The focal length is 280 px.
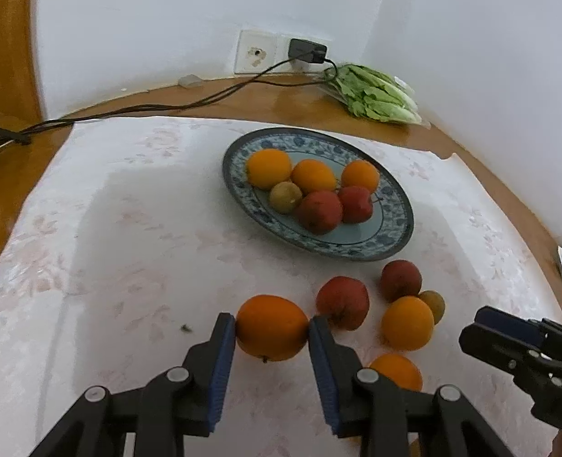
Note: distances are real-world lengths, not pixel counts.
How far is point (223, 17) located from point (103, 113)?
0.24 m

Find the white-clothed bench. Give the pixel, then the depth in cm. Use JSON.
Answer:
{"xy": [121, 236], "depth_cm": 16.9}

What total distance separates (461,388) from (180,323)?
7.86 inches

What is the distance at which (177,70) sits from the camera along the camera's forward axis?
14.68 inches

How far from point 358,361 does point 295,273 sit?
101mm

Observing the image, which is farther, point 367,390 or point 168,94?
point 168,94

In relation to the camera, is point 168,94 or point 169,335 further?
point 168,94

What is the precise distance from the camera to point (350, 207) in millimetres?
211

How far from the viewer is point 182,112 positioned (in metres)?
0.32

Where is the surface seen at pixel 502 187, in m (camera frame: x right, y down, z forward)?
(0.506, -0.104, 0.485)

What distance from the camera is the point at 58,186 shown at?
0.18 meters

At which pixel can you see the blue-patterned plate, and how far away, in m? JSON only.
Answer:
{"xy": [395, 236], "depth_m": 0.219}

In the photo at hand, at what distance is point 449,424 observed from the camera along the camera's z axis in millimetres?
49

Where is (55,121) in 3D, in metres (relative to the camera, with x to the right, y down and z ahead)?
(-0.267, -0.136, 0.235)

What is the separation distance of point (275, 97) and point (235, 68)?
110mm

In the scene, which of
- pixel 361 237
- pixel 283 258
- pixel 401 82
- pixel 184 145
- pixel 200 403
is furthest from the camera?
pixel 401 82

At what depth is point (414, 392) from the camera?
7.0 cm

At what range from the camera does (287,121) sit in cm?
36.2

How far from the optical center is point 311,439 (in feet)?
0.37
